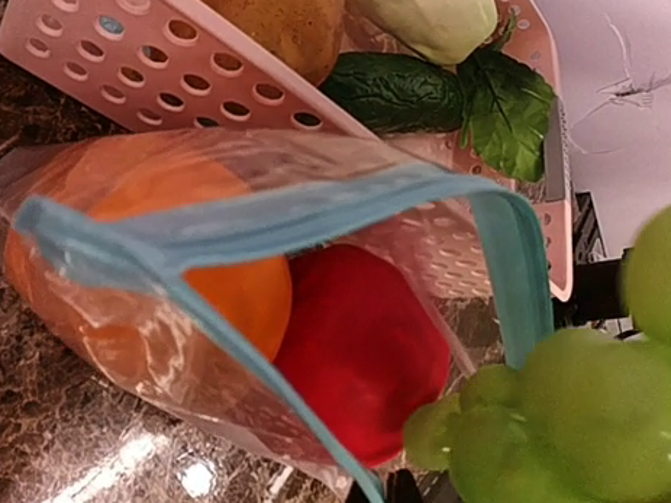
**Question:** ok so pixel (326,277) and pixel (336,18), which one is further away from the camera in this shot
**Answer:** Pixel (336,18).

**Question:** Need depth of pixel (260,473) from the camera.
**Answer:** 19.1 cm.

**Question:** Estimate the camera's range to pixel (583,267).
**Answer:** 46.8 cm.

